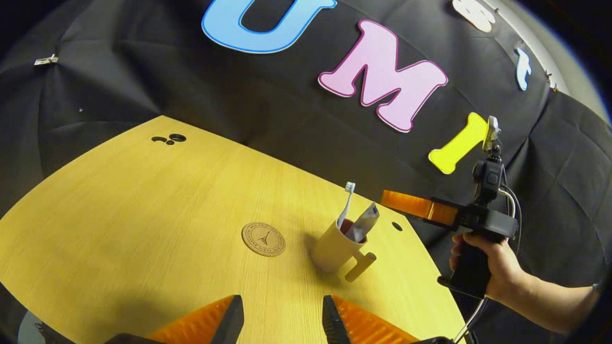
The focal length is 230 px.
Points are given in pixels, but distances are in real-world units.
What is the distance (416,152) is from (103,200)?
0.895 meters

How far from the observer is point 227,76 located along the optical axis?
0.574m

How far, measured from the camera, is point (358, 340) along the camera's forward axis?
78 millimetres

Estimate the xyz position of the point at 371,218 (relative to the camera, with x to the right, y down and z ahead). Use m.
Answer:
(0.120, 0.093, 0.386)

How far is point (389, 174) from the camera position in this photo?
792 mm

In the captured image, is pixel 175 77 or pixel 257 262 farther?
pixel 175 77

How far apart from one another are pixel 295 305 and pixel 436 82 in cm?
81.6

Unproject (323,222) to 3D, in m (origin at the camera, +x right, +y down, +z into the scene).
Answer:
(0.045, 0.148, 0.560)

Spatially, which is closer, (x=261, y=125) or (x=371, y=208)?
(x=371, y=208)

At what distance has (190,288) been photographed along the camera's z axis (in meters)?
0.234

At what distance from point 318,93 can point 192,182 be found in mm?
444

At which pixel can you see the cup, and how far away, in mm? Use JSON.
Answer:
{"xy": [336, 248], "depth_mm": 382}

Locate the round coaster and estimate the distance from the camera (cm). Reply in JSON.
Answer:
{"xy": [263, 238], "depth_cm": 40.4}

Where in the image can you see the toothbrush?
(344,212)

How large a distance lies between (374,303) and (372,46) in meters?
0.751

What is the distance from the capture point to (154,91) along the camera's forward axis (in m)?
0.552

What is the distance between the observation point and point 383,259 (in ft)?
1.770

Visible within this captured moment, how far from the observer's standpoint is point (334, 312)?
0.108 m

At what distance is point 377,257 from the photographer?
53.5cm

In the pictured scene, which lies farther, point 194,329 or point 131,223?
point 131,223
